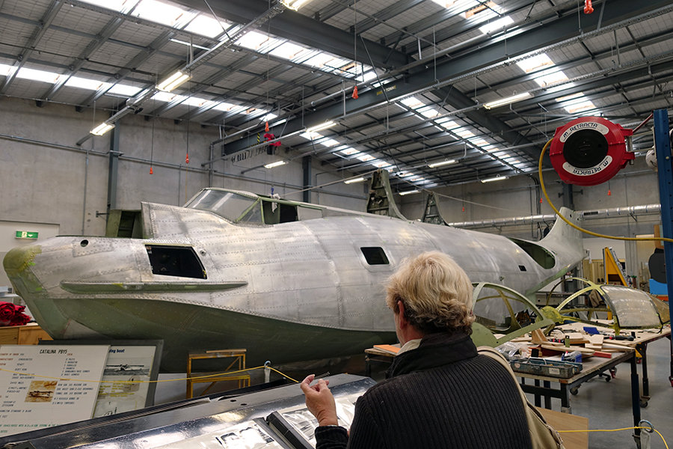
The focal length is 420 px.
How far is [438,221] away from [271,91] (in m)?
9.09

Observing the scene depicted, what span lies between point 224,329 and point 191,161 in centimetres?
1744

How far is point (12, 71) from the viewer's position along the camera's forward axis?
14.6 metres

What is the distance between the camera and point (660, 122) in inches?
156

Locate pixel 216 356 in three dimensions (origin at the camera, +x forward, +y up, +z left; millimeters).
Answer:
(5848, -1823, 1657)

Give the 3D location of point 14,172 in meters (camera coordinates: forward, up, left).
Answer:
(16.56, 2.03, 12.59)

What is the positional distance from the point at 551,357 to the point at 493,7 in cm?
1033

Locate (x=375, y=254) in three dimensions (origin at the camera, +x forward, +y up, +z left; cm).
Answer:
(770, -54, -70)

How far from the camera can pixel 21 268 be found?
4777 millimetres

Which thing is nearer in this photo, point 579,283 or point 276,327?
point 276,327

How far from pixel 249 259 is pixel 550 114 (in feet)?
58.2

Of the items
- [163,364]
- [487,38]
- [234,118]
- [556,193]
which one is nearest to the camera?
[163,364]

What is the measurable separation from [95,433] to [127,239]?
373 cm

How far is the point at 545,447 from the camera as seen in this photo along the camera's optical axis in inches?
71.5

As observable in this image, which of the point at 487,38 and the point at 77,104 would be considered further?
the point at 77,104

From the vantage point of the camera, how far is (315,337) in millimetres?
6582

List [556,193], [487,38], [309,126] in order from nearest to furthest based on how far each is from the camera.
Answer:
[487,38]
[309,126]
[556,193]

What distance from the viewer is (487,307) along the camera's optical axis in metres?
8.96

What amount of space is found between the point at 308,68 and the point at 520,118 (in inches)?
451

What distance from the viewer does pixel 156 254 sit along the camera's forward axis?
6.07 metres

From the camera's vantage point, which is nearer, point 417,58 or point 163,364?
point 163,364

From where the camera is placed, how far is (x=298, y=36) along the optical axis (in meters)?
11.9

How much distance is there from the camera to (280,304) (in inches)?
241
